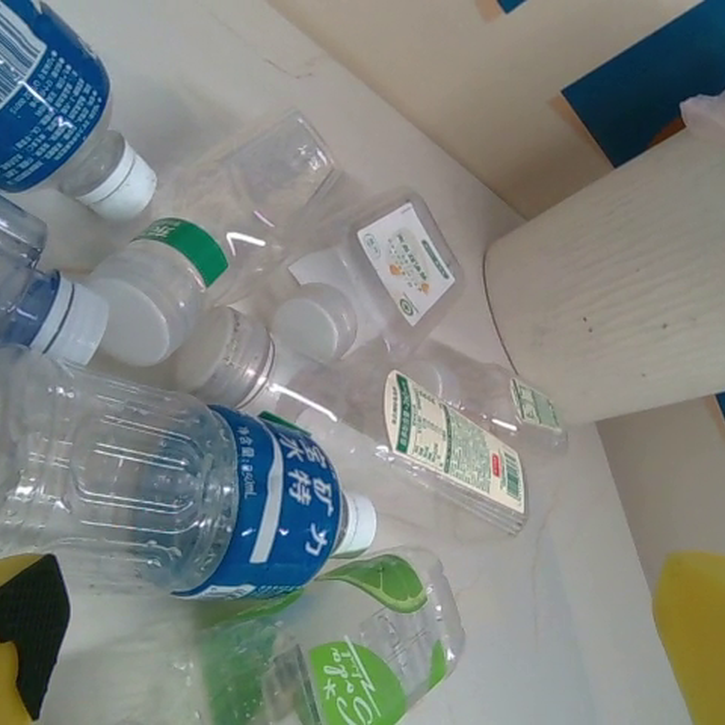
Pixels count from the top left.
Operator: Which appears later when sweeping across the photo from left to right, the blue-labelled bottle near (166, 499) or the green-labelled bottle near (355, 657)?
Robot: the green-labelled bottle
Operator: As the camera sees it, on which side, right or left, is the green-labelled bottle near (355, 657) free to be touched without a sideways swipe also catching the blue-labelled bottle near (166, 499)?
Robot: right
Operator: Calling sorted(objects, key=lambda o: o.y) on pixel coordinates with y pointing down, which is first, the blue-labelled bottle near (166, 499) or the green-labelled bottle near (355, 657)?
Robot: the blue-labelled bottle
